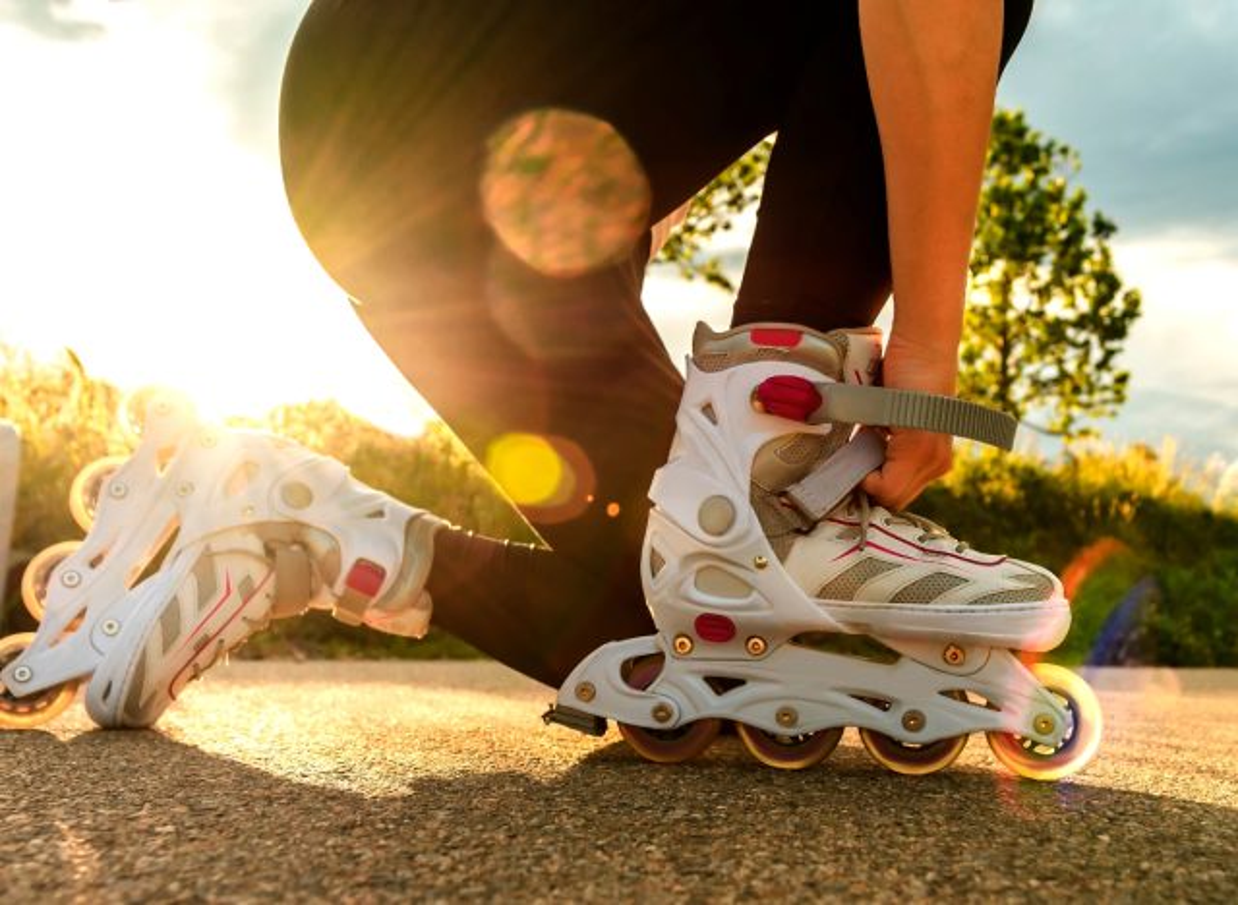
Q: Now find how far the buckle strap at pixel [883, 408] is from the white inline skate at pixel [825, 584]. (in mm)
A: roughly 117 mm
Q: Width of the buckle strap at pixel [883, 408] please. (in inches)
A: roughly 1.0 in
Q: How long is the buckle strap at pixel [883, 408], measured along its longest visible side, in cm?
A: roughly 16.8 cm
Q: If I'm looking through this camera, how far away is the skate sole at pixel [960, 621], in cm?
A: roughly 113.5 cm
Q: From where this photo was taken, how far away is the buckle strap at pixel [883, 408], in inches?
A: roughly 45.2 in
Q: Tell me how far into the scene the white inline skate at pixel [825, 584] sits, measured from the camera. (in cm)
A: roughly 115.4 cm
